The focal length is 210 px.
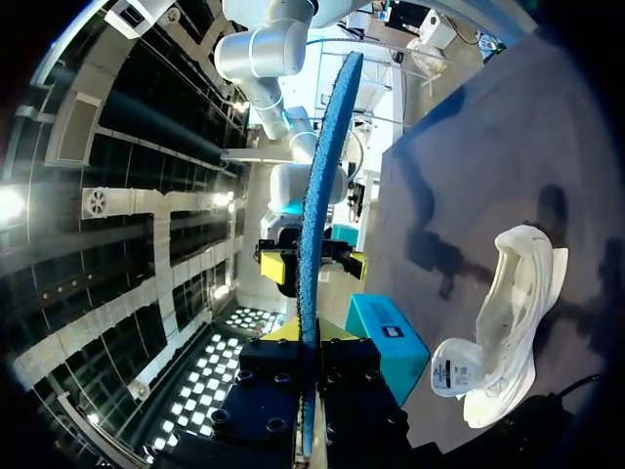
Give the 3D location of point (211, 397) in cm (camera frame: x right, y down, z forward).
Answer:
(-254.3, 404.6, 369.0)

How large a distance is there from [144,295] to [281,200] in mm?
4976

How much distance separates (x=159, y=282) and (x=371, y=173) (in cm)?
513.0

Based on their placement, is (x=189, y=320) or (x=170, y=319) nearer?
(x=170, y=319)

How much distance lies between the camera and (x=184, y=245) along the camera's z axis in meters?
4.975

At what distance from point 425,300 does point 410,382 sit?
0.718 ft

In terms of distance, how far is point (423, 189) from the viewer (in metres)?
0.536

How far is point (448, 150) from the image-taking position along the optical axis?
39.4cm

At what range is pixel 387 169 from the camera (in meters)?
0.883

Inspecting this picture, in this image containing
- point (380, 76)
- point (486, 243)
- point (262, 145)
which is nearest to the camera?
point (486, 243)

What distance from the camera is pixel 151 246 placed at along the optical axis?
3.757 m

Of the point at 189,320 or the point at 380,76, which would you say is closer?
the point at 380,76

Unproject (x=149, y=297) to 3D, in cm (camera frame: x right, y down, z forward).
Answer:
(-378.2, 136.6, 364.3)

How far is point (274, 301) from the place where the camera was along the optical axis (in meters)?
7.742

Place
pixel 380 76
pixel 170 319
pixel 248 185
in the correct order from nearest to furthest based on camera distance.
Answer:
1. pixel 380 76
2. pixel 170 319
3. pixel 248 185

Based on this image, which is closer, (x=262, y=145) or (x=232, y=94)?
(x=232, y=94)

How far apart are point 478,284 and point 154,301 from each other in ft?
18.212

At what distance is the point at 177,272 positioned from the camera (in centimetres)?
468.8

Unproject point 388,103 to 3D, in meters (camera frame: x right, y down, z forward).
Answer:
(1.173, -2.061, 2.468)

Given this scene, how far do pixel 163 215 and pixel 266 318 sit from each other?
537.8 centimetres

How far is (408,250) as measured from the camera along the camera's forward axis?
1.971 ft

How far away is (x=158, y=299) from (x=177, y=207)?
2.397 metres

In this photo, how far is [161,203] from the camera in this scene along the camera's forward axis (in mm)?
3930
